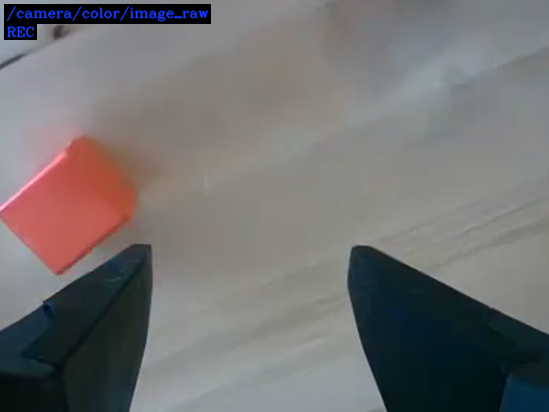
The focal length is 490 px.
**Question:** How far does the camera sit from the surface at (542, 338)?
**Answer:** 7.2 cm

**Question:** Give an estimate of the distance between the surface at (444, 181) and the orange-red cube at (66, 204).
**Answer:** 13.8 cm

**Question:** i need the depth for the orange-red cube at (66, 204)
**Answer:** 14.1 cm

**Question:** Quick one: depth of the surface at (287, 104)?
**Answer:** 17.3 cm

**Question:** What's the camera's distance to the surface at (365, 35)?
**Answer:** 17.0 cm

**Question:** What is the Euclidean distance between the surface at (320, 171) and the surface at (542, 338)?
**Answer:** 11.7 cm

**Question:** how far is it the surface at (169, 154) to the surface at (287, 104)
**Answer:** 4.6 cm

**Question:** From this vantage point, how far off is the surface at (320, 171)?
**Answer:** 18.3 cm

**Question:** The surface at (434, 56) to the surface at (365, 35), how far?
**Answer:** 2.6 cm

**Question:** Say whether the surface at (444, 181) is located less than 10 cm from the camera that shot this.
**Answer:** No

